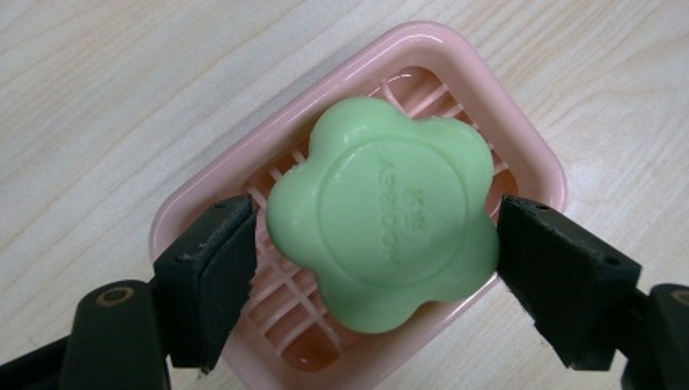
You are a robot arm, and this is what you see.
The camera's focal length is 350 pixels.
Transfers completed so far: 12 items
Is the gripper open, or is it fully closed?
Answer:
It is open.
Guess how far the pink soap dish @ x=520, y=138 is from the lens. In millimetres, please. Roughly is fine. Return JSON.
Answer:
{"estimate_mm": 115}
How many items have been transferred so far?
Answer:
12 items.
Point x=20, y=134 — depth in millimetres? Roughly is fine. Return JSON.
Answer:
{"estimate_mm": 133}
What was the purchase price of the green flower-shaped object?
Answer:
The photo cannot show its price.
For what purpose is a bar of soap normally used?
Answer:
Washing hands or the body.
